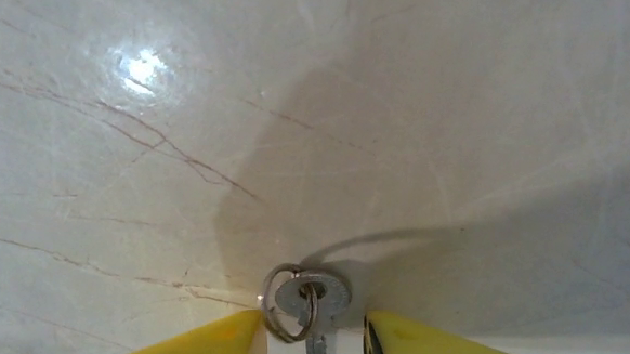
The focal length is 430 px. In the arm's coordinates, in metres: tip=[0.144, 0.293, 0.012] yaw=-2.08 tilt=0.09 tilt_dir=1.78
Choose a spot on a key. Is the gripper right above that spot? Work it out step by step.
Key: pixel (313, 303)
Going straight down, the gripper lands at: (315, 326)
Error right in the image ≈ 0.000 m
Error up in the image ≈ 0.008 m
Image right, in the arm's axes = (cos(yaw), sin(yaw)) = (cos(-2.08), sin(-2.08)) = (-0.487, -0.873)
Image up, in the arm's axes = (-sin(yaw), cos(yaw)) = (0.873, -0.487)
Move = error right × image right + error up × image up = 0.000 × (-0.487, -0.873) + 0.008 × (0.873, -0.487) = (0.007, -0.004) m
Target = tip + move = (0.144, 0.293) + (0.007, -0.004) = (0.151, 0.289) m
Length of the move = √(0.007² + (-0.004)²) = 0.008 m
Lined up (within 0.02 m)? 0.008 < 0.02, so yes
